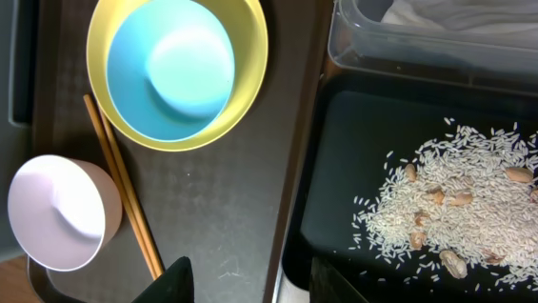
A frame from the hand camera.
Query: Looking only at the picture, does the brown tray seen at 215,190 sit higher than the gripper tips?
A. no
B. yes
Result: B.
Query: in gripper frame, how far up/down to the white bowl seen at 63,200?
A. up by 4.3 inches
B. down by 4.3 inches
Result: B.
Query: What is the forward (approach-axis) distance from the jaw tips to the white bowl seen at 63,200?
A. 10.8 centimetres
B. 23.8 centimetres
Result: B.
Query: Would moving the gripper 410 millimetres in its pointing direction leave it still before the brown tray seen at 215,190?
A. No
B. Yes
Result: A.
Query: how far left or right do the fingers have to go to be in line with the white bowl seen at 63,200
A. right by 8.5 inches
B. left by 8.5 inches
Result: B.
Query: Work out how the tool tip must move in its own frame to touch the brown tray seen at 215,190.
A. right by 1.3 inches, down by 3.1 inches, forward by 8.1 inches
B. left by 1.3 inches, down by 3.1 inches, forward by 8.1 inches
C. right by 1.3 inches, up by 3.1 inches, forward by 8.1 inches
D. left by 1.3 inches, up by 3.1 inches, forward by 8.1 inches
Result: B.
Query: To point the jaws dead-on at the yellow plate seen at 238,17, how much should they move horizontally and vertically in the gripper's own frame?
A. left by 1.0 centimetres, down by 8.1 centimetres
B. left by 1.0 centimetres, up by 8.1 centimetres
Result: B.
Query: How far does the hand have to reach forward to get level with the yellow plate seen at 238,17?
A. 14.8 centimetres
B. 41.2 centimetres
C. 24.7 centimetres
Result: C.
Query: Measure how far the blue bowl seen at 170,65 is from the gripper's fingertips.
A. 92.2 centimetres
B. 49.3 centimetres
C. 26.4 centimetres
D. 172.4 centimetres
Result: C.
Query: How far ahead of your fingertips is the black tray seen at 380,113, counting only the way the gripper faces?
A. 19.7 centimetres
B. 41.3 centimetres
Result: A.
